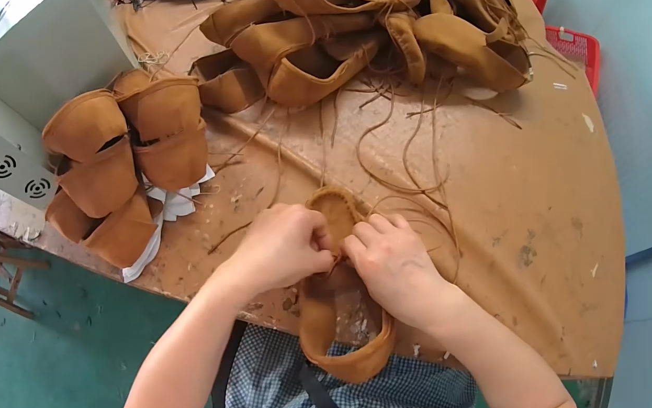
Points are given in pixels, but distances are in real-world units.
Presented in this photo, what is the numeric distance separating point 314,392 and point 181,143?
1.203ft

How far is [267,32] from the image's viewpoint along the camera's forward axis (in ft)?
1.315

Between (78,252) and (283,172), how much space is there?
0.349m

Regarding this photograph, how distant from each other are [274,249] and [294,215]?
42mm

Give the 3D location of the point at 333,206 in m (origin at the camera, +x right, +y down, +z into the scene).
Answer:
(0.009, 0.004, 0.396)

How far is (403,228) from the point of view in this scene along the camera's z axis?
1.100 feet

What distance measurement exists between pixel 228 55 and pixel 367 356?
460mm

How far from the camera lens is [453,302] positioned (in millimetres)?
287

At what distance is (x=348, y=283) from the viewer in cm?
38.0

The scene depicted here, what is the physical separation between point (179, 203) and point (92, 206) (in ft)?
0.408

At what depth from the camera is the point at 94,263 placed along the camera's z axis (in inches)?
15.10

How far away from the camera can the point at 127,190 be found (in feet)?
1.079

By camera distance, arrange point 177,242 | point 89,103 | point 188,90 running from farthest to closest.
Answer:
point 177,242 > point 188,90 > point 89,103

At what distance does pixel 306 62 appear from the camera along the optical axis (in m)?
0.499

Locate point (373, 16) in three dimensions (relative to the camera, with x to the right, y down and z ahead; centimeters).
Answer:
(8.2, -29.7, 44.4)

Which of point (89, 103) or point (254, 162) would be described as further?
point (254, 162)

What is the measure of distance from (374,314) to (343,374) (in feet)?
0.311

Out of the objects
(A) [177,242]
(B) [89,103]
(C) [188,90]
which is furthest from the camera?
(A) [177,242]

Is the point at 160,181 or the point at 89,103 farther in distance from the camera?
the point at 160,181

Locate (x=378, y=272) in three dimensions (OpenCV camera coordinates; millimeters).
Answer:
(51, 64, 298)

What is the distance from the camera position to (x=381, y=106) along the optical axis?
477mm

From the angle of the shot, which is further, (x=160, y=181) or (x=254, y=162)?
(x=254, y=162)

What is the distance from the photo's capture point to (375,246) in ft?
1.031
